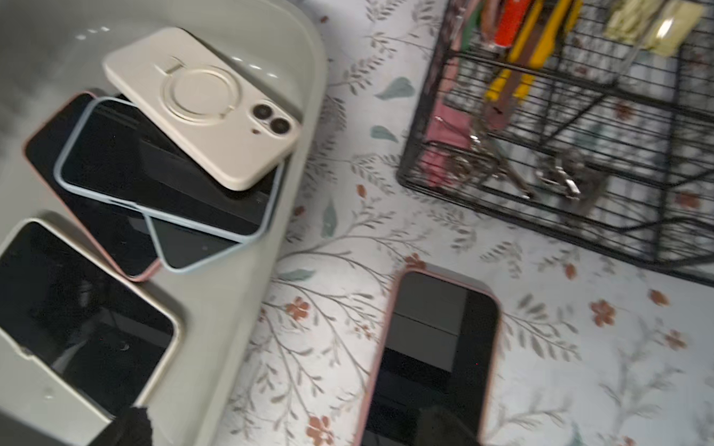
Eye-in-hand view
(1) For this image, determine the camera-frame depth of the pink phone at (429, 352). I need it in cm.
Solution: The camera is 25.7 cm from the pink phone at (429, 352).
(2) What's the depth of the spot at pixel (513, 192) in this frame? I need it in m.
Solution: The spot at pixel (513, 192) sits about 0.299 m away.
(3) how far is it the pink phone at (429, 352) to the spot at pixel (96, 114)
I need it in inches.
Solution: Approximately 11.3 in.
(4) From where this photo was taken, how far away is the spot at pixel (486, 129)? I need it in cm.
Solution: Maybe 29.5 cm.
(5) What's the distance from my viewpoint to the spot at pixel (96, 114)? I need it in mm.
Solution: Roughly 236 mm from the viewpoint.
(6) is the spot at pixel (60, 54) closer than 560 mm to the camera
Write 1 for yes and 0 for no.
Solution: 1
